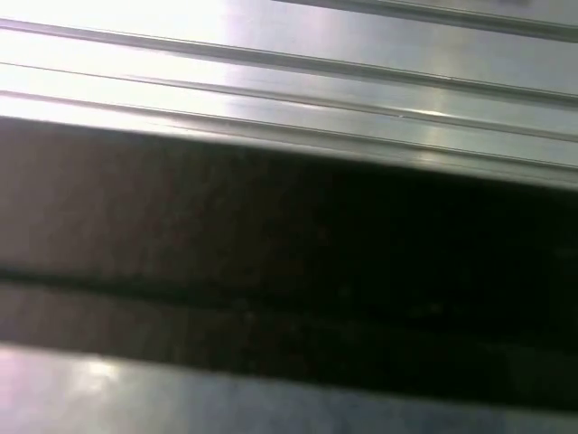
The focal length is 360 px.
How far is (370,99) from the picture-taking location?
19.4 centimetres

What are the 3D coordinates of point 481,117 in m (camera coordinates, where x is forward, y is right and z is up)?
(0.195, 0.106, 0.057)

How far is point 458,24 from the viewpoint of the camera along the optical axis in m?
0.197

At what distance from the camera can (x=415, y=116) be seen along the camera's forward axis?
0.637ft

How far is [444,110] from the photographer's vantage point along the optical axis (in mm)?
195

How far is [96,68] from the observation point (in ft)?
0.629

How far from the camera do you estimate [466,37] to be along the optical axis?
19.7 cm

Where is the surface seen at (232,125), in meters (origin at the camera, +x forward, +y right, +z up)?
(0.192, -0.030, 0.052)

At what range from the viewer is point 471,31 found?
19.7cm

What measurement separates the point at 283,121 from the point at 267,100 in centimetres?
1.5

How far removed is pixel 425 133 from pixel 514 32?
78 mm

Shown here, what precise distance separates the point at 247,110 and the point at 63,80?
0.330ft

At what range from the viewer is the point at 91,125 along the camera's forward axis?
0.189 meters

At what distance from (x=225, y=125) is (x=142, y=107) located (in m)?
0.046

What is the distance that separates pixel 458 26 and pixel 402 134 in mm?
70

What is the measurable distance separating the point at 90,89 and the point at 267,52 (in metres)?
0.097

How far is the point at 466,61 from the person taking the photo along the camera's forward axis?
19.6 cm

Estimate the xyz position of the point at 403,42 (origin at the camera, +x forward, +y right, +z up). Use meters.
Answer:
(0.196, 0.064, 0.099)
